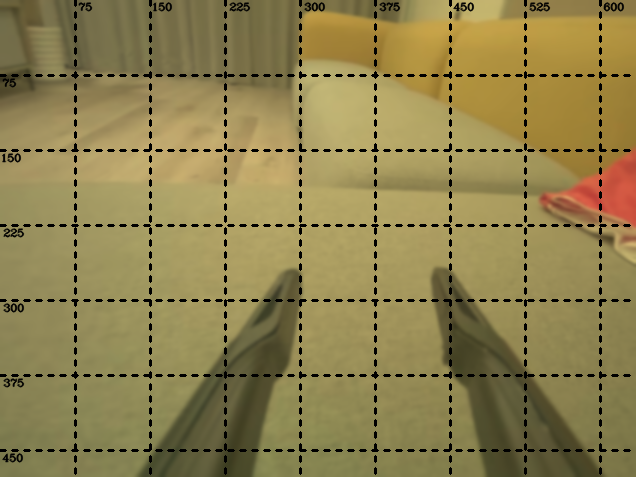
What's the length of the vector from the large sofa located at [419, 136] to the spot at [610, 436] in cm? 64.0
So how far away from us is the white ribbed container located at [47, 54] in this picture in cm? 248.8
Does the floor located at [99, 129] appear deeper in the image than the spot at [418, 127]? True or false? True.
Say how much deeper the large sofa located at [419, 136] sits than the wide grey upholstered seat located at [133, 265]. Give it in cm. 45.3
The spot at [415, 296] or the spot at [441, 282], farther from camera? spot at [415, 296]
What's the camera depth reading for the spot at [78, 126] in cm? 174.6
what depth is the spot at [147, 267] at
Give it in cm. 23.5
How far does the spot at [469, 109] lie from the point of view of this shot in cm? 122.4
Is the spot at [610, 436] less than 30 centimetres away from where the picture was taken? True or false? True.
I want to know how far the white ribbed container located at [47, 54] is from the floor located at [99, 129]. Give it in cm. 133.9
